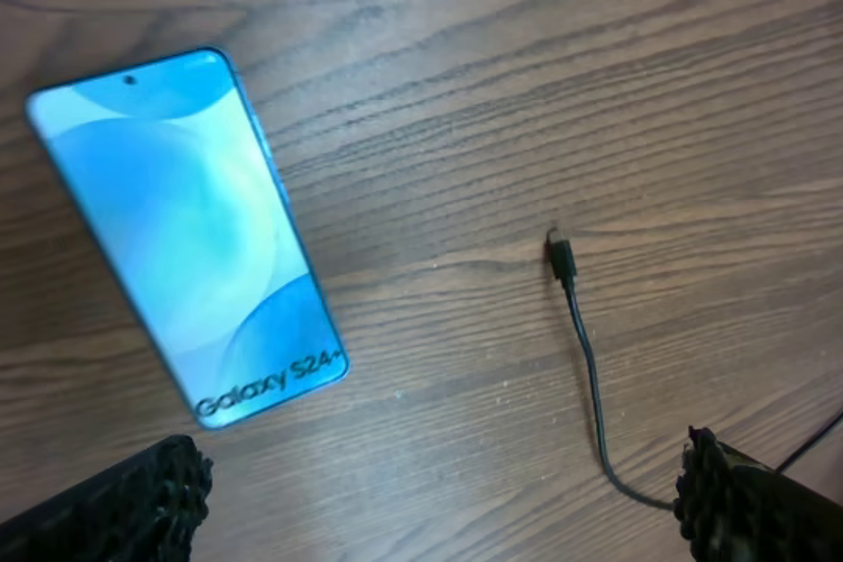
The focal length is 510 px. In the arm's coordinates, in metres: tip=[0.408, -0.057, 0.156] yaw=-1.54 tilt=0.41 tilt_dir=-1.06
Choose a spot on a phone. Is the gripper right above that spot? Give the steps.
Phone: at (145, 127)
Going straight down, the gripper lands at: (324, 264)
Error right in the image ~ -0.065 m
Error up in the image ~ 0.063 m
Image right, in the arm's axes = (cos(yaw), sin(yaw)) = (cos(-1.54), sin(-1.54)) = (0.031, -1.000)
Image up, in the arm's axes = (-sin(yaw), cos(yaw)) = (1.000, 0.031)
Move = error right * image right + error up * image up = -0.065 * (0.031, -1.000) + 0.063 * (1.000, 0.031) = (0.061, 0.067) m
Goal = tip + move = (0.408, -0.057) + (0.061, 0.067) = (0.469, 0.010) m
Distance to move = sqrt(0.061**2 + 0.067**2) = 0.091 m
Lined up (within 0.02 m)? 0.091 >= 0.02, so no
